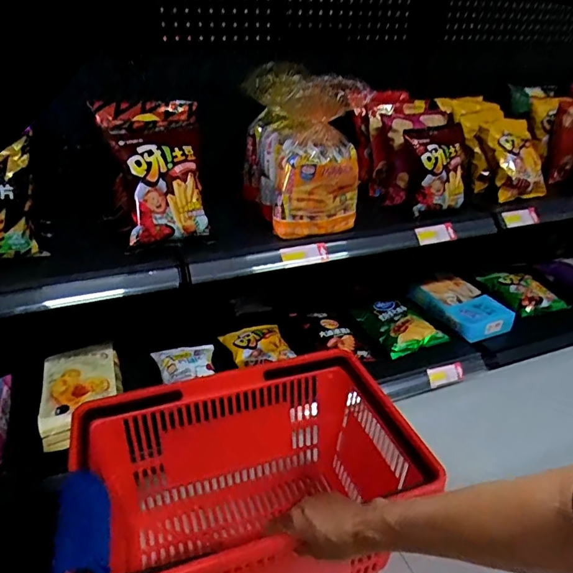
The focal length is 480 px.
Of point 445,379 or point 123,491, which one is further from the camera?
point 445,379

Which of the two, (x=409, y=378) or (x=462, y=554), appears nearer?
(x=462, y=554)

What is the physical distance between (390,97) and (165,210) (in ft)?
1.947

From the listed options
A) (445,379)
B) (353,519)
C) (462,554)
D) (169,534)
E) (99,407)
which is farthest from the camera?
(445,379)

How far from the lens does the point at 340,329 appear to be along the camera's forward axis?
3.702 feet

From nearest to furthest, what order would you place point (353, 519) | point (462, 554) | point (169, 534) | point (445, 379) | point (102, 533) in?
point (462, 554) → point (353, 519) → point (102, 533) → point (169, 534) → point (445, 379)

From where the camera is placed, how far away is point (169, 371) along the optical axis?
992 millimetres

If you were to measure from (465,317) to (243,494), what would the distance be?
660 mm

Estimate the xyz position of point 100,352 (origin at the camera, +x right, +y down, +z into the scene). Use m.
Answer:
(-0.395, 0.141, 1.019)

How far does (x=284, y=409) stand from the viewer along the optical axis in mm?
888

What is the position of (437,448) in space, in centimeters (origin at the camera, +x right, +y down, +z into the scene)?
(35.2, 37.8, 111.9)

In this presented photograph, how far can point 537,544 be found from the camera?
1.278 ft

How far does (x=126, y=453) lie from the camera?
796 mm

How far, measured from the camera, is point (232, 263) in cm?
84.1

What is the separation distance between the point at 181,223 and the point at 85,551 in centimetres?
51.1

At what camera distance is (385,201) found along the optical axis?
1038 millimetres

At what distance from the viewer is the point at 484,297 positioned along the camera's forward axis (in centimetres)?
117.8

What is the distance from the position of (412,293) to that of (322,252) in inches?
17.08

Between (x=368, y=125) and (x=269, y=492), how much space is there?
2.558 feet

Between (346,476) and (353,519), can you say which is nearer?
(353,519)

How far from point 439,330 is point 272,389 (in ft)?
1.643

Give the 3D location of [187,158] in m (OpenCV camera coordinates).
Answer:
(-0.175, -0.227, 0.846)

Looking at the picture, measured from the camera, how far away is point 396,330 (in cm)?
114.9
